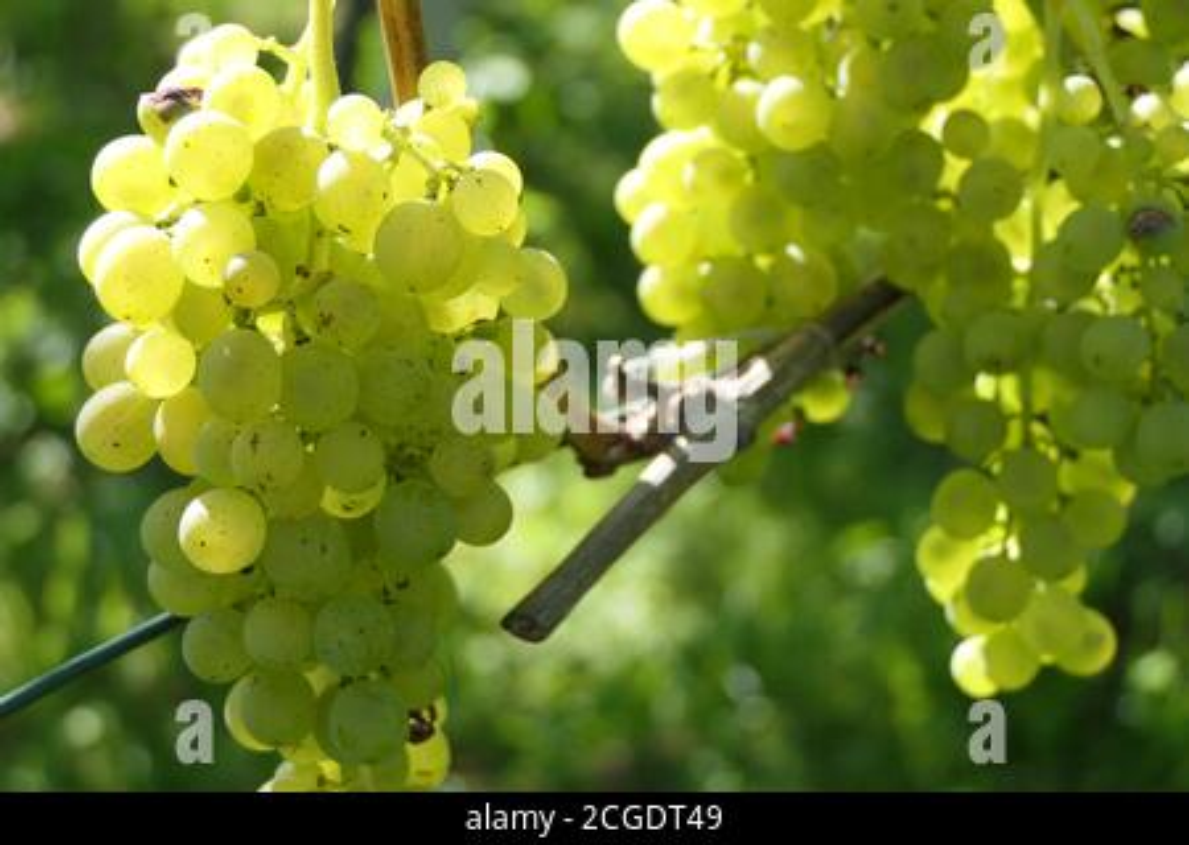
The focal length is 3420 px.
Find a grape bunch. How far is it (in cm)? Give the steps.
Position in the image: (307, 389)
Opposite edges: (315, 1), (339, 785)
Apparent span = √((339 - 315)² + (785 - 1)²) = 784 px
Physical span ≈ 13.6 cm
Distance from the camera = focal length · physical span / apparent span = 3420 · 13.6 / 784 = 59.3 cm
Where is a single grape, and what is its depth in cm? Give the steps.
Position in the image: (223, 532)
Opposite edges: (183, 545), (262, 516)
Apparent span = √((262 - 183)² + (545 - 516)²) = 84 px
Physical span ≈ 1.5 cm
Distance from the camera = focal length · physical span / apparent span = 3420 · 1.5 / 84 = 61.1 cm
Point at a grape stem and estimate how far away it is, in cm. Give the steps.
Position in the image: (677, 460)
Opposite edges: (513, 635), (883, 281)
Apparent span = √((883 - 513)² + (635 - 281)²) = 512 px
Physical span ≈ 9.7 cm
Distance from the camera = focal length · physical span / apparent span = 3420 · 9.7 / 512 = 64.8 cm
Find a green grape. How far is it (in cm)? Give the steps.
Position in the image: (138, 275)
Opposite edges: (136, 323), (141, 228)
Apparent span = √((141 - 136)² + (323 - 228)²) = 95 px
Physical span ≈ 1.6 cm
Distance from the camera = focal length · physical span / apparent span = 3420 · 1.6 / 95 = 57.6 cm
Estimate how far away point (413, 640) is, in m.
0.612
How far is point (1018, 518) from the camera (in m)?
0.697
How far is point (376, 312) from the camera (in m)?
0.583
